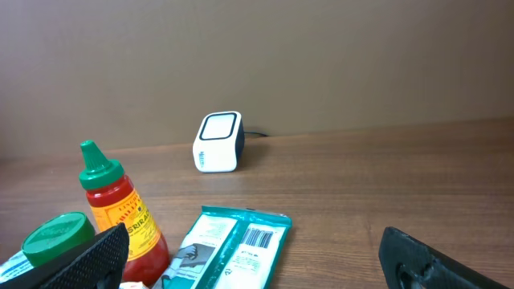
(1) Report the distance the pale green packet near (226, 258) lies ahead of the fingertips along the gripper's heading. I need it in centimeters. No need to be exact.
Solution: The gripper's remaining advance to be level with the pale green packet near (226, 258) is 15 cm.
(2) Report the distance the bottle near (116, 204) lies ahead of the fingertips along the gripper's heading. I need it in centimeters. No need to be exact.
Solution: The gripper's remaining advance to be level with the bottle near (116, 204) is 14 cm.
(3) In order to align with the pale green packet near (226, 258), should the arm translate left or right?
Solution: The pale green packet near (226, 258) lies to the gripper's left.
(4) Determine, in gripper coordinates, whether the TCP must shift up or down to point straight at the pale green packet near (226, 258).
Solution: In the end effector's frame, pointing straight at the pale green packet near (226, 258) requires the gripper to move down.
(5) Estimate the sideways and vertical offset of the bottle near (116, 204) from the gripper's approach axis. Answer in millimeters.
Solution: To center the bottle near (116, 204) on the tool axis, the gripper moves 141 mm to the left and 94 mm down.
